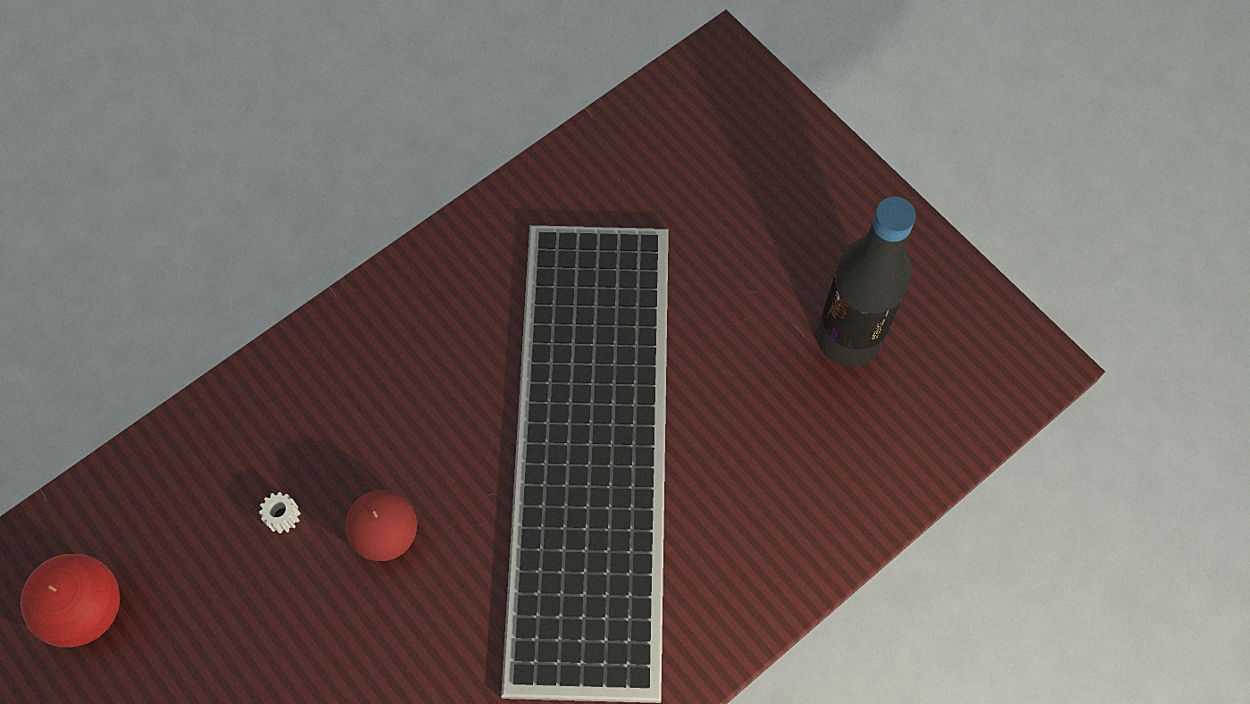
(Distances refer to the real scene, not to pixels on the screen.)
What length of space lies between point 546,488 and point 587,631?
128mm

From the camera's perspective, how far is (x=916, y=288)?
1.29 m

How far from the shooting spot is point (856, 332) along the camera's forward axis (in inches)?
46.68

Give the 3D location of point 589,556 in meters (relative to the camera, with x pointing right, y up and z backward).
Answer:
(-0.030, -0.172, -1.166)

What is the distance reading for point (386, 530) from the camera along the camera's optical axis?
3.732 feet

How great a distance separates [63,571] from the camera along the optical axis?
1.11m

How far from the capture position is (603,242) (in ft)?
4.21

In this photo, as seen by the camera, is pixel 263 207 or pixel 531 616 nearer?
pixel 531 616

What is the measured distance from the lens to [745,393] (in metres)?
1.24

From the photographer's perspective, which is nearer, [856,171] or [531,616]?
[531,616]

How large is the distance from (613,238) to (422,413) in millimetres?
239

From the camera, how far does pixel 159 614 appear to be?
1162 millimetres

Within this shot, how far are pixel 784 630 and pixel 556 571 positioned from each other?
197mm

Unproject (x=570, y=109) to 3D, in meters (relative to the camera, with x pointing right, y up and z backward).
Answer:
(-0.082, 0.363, -2.069)

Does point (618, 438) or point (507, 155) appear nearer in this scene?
point (618, 438)

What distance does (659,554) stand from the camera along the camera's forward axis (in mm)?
1170

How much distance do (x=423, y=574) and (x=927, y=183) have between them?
3.713 feet
